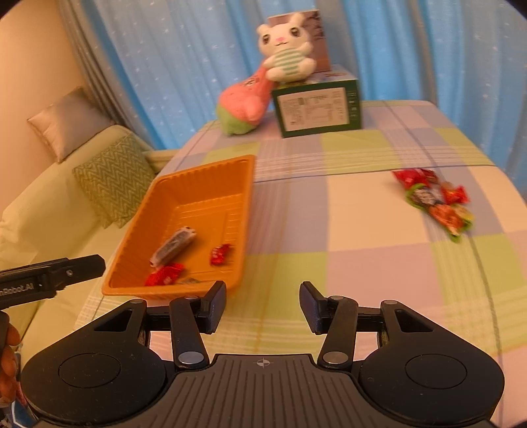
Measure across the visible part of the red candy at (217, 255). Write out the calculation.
True size ≈ 3.5 cm
Edges: (213, 265), (223, 243)
Size in the image = √((223 − 213)² + (265 − 243)²) = 24 px
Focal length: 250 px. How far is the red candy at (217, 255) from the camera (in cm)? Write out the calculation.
Depth = focal length × true size ÷ size in the image = 250 × 3.5 ÷ 24 = 36.5 cm
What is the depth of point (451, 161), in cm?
37.4
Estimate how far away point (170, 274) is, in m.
0.345
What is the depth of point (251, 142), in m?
0.609
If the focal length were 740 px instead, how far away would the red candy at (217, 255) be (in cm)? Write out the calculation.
Depth = focal length × true size ÷ size in the image = 740 × 3.5 ÷ 24 = 107.9 cm
